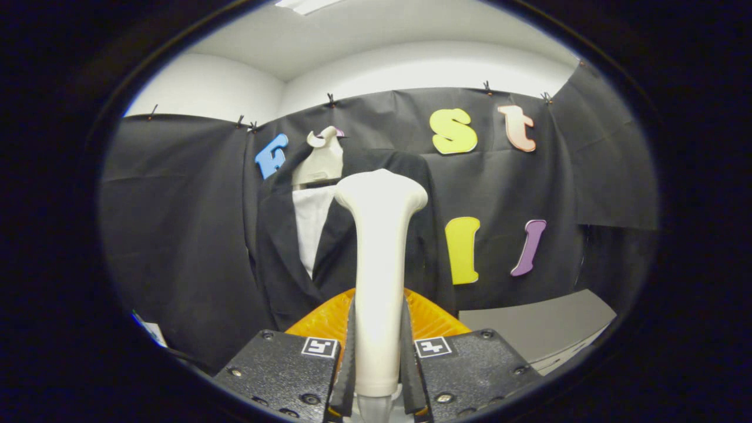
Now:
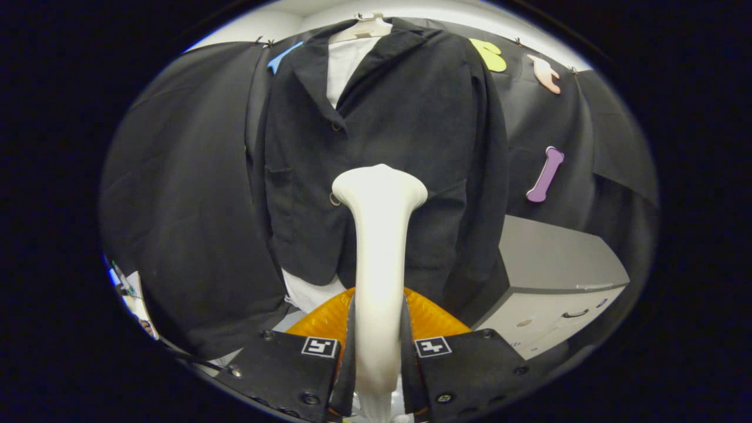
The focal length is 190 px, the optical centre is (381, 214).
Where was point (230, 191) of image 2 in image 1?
[237, 287]
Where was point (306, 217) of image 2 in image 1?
hidden
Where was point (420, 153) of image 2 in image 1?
hidden
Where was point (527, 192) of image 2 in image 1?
[512, 270]
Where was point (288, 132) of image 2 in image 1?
[281, 285]
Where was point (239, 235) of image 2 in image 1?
[250, 324]
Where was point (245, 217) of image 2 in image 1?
[253, 310]
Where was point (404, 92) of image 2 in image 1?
hidden
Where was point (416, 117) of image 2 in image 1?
hidden
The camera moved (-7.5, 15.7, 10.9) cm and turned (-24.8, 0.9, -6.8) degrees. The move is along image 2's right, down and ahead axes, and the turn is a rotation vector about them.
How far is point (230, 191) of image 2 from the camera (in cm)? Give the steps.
Match in image 1: (237, 287)
Lens distortion: too large to triangulate
Estimated depth ≈ 71.5 cm
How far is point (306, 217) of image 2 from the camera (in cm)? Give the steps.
Match in image 1: hidden, so can't triangulate
Estimated depth ≈ 30.3 cm
